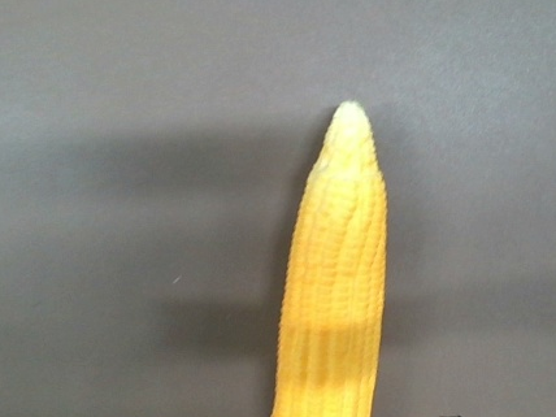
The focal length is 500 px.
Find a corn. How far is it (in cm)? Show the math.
Pixel: (335, 286)
Edge pixels: (283, 305), (381, 315)
Size in the image = √((381 − 283)² + (315 − 305)²) = 99 px
Actual size ≈ 4.6 cm
Depth = focal length × actual size / size in the image = 500 × 4.6 / 99 = 23.2 cm
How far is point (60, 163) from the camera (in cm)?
25.3
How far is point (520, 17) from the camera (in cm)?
23.3
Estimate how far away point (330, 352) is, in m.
0.227
